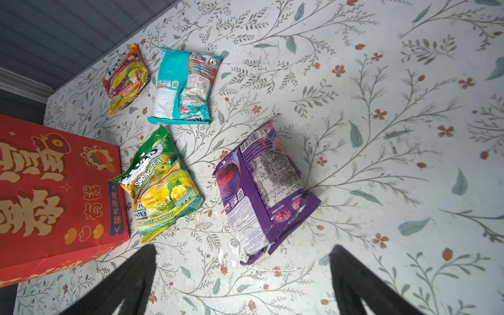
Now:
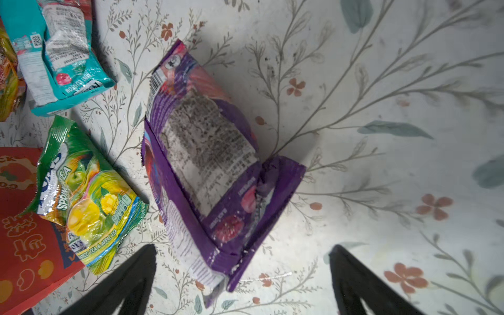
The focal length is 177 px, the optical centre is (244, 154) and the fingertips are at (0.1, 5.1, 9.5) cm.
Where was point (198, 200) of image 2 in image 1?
[268, 198]
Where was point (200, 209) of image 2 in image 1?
[268, 203]
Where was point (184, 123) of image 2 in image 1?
[269, 160]
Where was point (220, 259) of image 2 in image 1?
[272, 231]
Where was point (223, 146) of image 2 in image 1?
[288, 176]
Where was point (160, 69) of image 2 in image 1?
[258, 131]
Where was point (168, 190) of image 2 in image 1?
[247, 190]
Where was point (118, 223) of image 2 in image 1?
[179, 207]
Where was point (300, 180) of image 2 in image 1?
[316, 208]
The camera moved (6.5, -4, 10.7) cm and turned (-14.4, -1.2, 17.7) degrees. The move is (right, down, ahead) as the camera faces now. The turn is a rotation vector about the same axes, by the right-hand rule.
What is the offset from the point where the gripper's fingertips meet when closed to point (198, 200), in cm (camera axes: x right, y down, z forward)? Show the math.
Match in image 1: (268, 198)
Lens distortion: small
With the camera's turn undone = (268, 198) rotated by (14.4, 1.2, -17.7) degrees = (276, 144)
Parallax in x = 276 - 198 = 78 px
Pixels from centre = 276 - 244 = 32 px
Depth = (focal length · move right - pixels from centre · move ahead) / parallax = (177 · 6.5 - 32 · 10.7) / 78 = (1150.5 - 342.4) / 78 = 808.1 / 78 = 10.4 cm
Right of the camera ≈ -2.7 cm
Down from the camera ≈ 2.5 cm
Offset = (right, down, depth) - fingertips = (-2.7, 2.5, 10.4) - (0.1, 5.1, 9.5) = (-2.8, -2.6, 0.9) cm
Between the fingers? no
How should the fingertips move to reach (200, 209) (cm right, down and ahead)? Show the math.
Match in image 1: (268, 203)
Lens distortion: small
With the camera's turn undone = (268, 203) rotated by (14.4, 1.2, -17.7) degrees = (278, 148)
Parallax in x = 278 - 200 = 78 px
Pixels from centre = 278 - 244 = 34 px
Depth = (focal length · move right - pixels from centre · move ahead) / parallax = (177 · 6.5 - 34 · 10.7) / 78 = (1150.5 - 363.8) / 78 = 786.7 / 78 = 10.1 cm
Right of the camera ≈ -2.5 cm
Down from the camera ≈ 2.9 cm
Offset = (right, down, depth) - fingertips = (-2.5, 2.9, 10.1) - (0.1, 5.1, 9.5) = (-2.6, -2.2, 0.6) cm
Between the fingers? maybe
